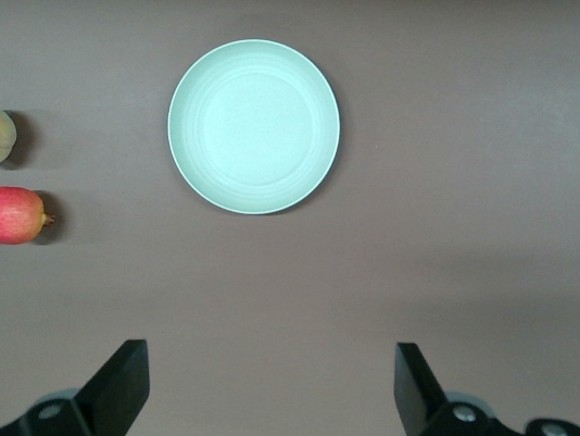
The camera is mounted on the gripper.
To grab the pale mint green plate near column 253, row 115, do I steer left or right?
left
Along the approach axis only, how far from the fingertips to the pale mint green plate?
16.6 inches
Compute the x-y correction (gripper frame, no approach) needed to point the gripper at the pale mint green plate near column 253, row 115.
left 2.1 inches / up 4.9 inches
